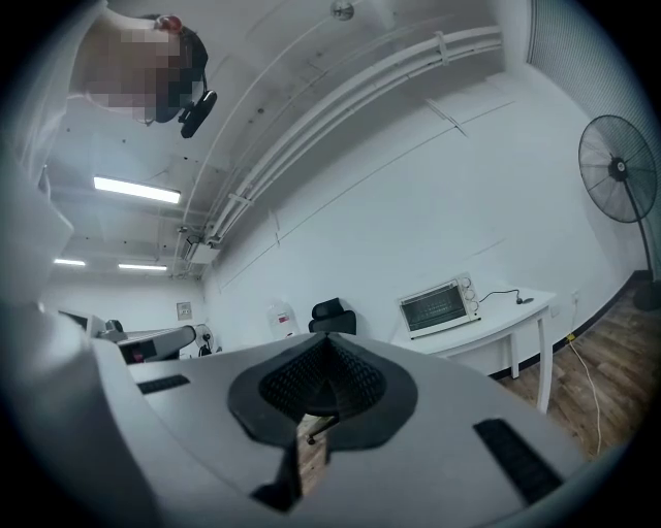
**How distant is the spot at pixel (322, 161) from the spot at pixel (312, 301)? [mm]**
About 1740 mm.

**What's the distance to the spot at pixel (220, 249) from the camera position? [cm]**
About 303.6 cm.

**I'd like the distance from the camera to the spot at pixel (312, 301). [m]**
About 1.715 m.

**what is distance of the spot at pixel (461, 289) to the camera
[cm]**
About 62.6 cm.

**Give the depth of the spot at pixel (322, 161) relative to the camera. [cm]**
About 180.0 cm.

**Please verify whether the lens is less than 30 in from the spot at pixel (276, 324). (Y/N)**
N.

